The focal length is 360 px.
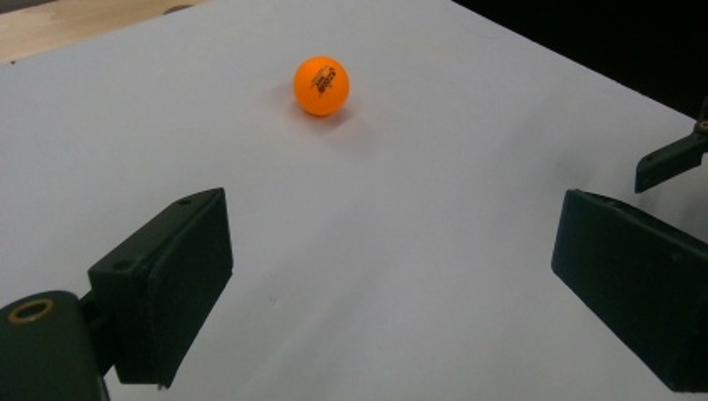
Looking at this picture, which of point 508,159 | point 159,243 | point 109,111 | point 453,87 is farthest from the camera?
point 453,87

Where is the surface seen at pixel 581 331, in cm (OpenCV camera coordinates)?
(12.8, 7.4, 20.3)

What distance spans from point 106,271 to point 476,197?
0.23 meters

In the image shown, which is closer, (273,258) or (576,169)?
(273,258)

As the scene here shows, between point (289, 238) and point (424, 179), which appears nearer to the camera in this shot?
point (289, 238)

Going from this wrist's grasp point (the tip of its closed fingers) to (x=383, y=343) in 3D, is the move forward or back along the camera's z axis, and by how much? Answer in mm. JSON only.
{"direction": "forward", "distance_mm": 68}

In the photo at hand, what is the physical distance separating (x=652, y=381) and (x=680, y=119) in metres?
0.29

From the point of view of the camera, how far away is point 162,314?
66 millimetres

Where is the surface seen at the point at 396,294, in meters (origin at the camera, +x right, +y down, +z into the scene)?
(0.023, 0.051, 0.196)

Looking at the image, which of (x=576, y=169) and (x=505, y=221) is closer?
(x=505, y=221)

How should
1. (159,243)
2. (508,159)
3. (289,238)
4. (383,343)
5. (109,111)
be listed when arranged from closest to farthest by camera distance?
(159,243) → (383,343) → (289,238) → (109,111) → (508,159)

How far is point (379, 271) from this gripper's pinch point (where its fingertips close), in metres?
0.10

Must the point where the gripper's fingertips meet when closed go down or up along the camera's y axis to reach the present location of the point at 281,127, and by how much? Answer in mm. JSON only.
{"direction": "up", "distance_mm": 53}

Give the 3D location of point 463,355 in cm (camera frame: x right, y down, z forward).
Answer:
(5.6, 7.8, 18.3)

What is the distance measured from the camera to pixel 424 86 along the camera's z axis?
0.32 meters

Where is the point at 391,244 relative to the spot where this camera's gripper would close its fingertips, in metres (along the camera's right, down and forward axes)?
(0.012, 0.024, 0.103)

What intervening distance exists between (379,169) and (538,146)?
0.465ft

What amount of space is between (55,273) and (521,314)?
0.24m

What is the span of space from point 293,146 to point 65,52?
18.5 centimetres

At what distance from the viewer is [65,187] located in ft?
0.66

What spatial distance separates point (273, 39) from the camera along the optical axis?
0.32 m

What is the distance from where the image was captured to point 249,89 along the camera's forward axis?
0.897 ft

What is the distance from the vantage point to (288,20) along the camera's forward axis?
340 millimetres

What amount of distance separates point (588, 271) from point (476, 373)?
0.381ft

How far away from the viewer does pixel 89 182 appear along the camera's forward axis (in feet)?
0.67

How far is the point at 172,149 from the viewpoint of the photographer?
22.8cm

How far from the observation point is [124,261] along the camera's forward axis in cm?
6.4
